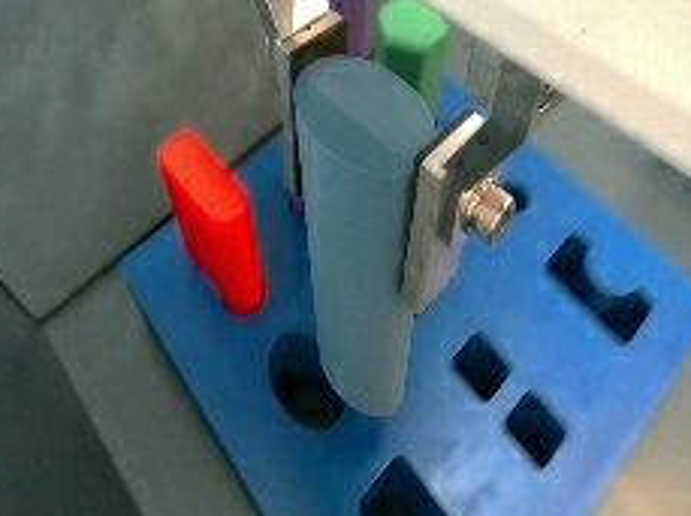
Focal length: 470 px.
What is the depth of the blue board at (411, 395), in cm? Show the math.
Real span: about 23.7 cm
Edges: (252, 493), (654, 247)
Apparent span = sqrt((654 - 252)^2 + (493 - 247)^2) = 471 px
Depth = focal length * real span / apparent span = 470 * 23.7 / 471 = 23.6 cm
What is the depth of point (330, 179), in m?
0.119
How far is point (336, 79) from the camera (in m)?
0.127
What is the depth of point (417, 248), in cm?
11.8
